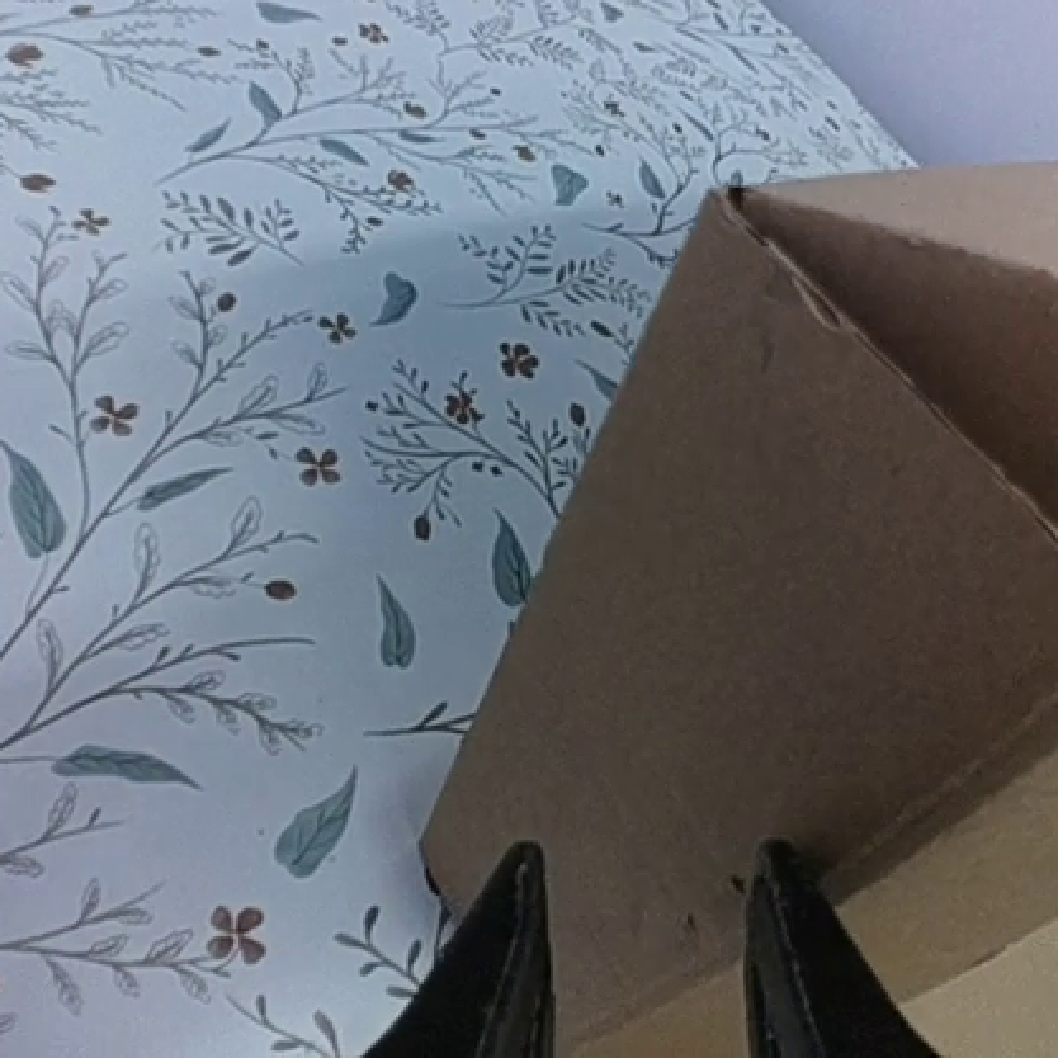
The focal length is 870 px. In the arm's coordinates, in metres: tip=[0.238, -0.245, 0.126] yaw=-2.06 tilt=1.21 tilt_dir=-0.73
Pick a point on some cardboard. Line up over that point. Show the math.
Cardboard: pixel (874, 556)
Spot straight below the gripper: (360, 945)
Gap right in the picture ≈ 0.001 m
Gap up in the picture ≈ 0.026 m
Picture right, in the arm's axes = (cos(yaw), sin(yaw)) = (cos(-2.06), sin(-2.06)) = (-0.470, -0.883)
Picture up, in the arm's axes = (-sin(yaw), cos(yaw)) = (0.883, -0.470)
Move = gap right × picture right + gap up × picture up = 0.001 × (-0.470, -0.883) + 0.026 × (0.883, -0.470) = (0.022, -0.013) m
Target = tip + move = (0.238, -0.245) + (0.022, -0.013) = (0.260, -0.258) m
Length of the move = √(0.022² + (-0.013)²) = 0.026 m
Lined up before the move (within 0.02 m)? 0.026 ≥ 0.02, so no
